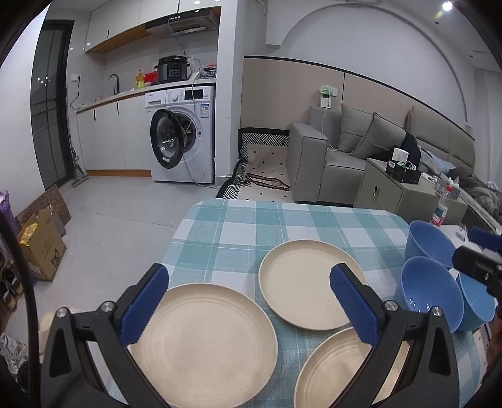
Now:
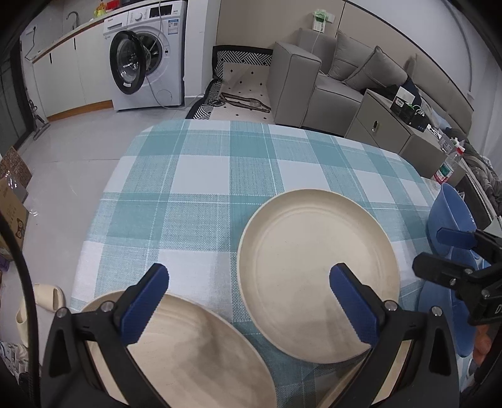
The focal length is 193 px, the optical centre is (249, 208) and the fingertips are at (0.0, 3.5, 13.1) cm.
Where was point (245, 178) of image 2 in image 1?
[265, 236]
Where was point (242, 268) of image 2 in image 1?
[261, 282]
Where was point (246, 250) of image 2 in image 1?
[264, 270]
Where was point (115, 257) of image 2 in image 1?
[183, 273]
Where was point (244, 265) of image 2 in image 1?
[262, 281]
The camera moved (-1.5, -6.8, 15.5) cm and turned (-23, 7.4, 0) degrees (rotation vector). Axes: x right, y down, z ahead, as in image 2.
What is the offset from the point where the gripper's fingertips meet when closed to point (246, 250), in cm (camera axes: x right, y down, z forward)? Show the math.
Same point in image 1: (264, 270)
Lens distortion: small
With the camera's turn undone = (264, 270) rotated by (23, -7.4, 0) degrees = (239, 190)
Parallax in y = 190 - 250 = -60 px
Pixels from centre = 190 - 208 = -18 px
Depth = (focal length * move down - pixels from centre * move ahead) / parallax = (193 * (-6.8) - (-18) * 15.5) / (-60) = (-1312.4 - (-279)) / (-60) = -1033.4 / (-60) = 17.2 cm
Right of the camera = (x - centre x) * depth / focal length = (246 - 249) * 17.2 / 193 = -0.3 cm
Down from the camera = (y - centre y) * depth / focal length = (250 - 208) * 17.2 / 193 = 3.7 cm
From the fingertips = (right, down, depth) - fingertips = (-0.3, 3.7, 17.2) - (0.0, 3.5, 13.1) = (-0.3, 0.2, 4.1) cm
Between the fingers? no
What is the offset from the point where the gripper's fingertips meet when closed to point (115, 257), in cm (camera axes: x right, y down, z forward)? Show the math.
Same point in image 1: (183, 273)
Lens distortion: large, but it has little effect on this depth
With the camera's turn undone = (183, 273) rotated by (23, -7.4, 0) degrees = (158, 194)
Parallax in y = 194 - 257 = -63 px
Pixels from centre = 194 - 208 = -14 px
Depth = (focal length * move down - pixels from centre * move ahead) / parallax = (193 * (-6.8) - (-14) * 15.5) / (-63) = (-1312.4 - (-217)) / (-63) = -1095.4 / (-63) = 17.4 cm
Right of the camera: about -15.1 cm
Down from the camera: about 5.5 cm
From the fingertips = (right, down, depth) - fingertips = (-15.1, 5.5, 17.4) - (0.0, 3.5, 13.1) = (-15.1, 2.0, 4.3) cm
Between the fingers? no
